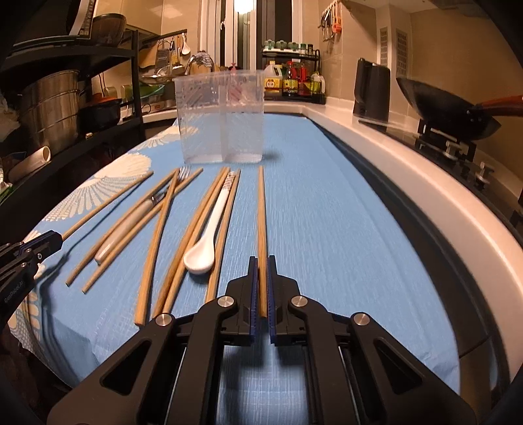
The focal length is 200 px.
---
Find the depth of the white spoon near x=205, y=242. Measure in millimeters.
The camera is 163 mm from the white spoon near x=205, y=242.
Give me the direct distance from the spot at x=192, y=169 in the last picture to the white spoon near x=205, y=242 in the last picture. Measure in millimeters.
Roughly 187 mm.
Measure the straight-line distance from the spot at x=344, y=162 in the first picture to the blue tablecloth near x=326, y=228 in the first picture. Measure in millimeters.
About 215 mm apart.
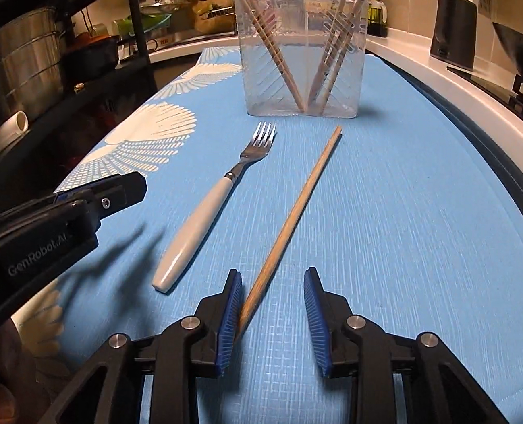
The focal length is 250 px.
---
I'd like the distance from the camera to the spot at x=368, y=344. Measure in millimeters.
I'd say 64 mm.
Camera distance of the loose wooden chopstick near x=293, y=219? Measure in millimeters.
It's about 159 mm away.
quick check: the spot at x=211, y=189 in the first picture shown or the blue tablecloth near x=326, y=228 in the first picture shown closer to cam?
I'd say the blue tablecloth near x=326, y=228 in the first picture shown.
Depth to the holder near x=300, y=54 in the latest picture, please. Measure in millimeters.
Estimated at 236 mm.
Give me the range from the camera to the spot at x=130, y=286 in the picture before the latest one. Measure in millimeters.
124 mm or so.
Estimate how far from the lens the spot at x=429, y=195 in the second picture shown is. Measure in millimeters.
Roughly 171 mm from the viewpoint.
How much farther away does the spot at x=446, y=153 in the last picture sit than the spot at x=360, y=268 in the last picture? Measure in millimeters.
Depth difference is 78 mm.
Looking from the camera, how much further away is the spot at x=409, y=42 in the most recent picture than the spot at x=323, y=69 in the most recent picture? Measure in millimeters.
Around 455 mm deeper.
